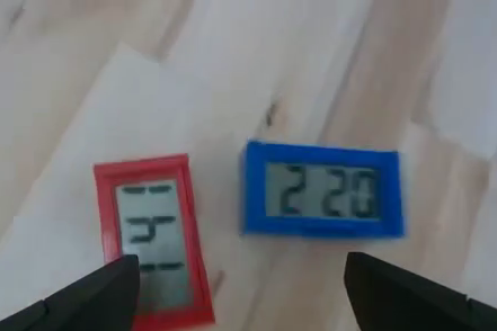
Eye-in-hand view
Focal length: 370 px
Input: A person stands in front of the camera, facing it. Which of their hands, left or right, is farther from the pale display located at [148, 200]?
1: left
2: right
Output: 1
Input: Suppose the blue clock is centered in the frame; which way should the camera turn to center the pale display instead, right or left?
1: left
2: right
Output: 1
